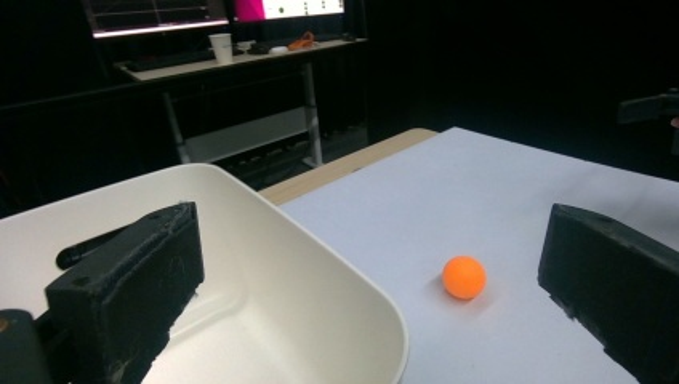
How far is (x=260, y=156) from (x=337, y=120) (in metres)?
0.660

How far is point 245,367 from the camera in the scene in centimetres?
29.1

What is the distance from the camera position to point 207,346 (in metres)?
0.311

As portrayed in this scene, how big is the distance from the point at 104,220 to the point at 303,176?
15.83 inches

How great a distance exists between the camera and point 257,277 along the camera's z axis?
0.311m

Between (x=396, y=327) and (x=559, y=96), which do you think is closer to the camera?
(x=396, y=327)

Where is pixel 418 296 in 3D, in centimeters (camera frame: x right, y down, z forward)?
(8.1, 10.7, 35.4)

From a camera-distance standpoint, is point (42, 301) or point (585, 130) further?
point (585, 130)

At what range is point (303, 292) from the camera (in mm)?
235

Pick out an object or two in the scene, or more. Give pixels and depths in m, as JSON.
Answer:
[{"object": "cup", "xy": [223, 45], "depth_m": 1.307}, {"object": "bin", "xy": [321, 280], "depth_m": 0.208}, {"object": "ball", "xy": [466, 277], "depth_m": 0.322}]

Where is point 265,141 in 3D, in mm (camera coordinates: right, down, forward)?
(-460, -313, 2144)

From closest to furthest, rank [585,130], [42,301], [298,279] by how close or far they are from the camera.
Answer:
[298,279], [42,301], [585,130]

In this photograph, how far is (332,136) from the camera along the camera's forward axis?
2.716m

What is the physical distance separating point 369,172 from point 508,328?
35.4 centimetres

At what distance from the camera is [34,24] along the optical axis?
3.796 ft

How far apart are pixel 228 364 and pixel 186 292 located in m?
0.257

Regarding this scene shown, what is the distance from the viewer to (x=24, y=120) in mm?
950

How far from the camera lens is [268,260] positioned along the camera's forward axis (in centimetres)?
27.0
